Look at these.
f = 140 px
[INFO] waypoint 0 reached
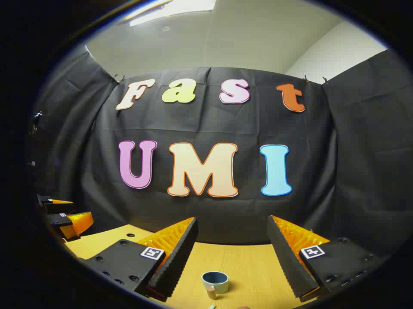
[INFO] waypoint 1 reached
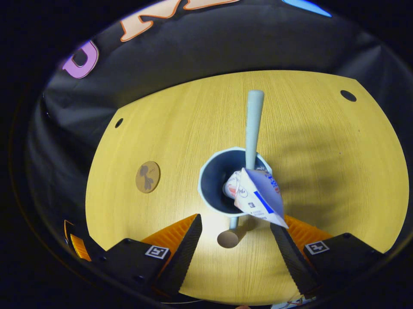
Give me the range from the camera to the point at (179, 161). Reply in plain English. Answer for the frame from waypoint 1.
28.9 cm from the camera.
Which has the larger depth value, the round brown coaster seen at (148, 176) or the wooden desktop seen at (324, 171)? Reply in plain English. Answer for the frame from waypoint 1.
The round brown coaster is more distant.
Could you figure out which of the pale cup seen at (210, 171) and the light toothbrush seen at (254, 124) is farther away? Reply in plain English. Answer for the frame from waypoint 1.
The pale cup, I'd say.
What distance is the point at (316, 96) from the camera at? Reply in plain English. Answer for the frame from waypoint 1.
Depth: 22.9 cm.
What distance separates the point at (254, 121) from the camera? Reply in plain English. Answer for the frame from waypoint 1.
The depth is 10.2 cm.
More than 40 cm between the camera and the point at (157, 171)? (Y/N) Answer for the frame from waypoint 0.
Y
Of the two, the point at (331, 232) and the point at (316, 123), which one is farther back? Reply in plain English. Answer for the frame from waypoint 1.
It's the point at (316, 123).
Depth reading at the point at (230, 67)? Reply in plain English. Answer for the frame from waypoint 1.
The camera is 36.8 cm from the point at (230, 67).
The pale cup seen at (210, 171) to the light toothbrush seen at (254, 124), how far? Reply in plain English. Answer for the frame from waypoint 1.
Approximately 8.1 cm.
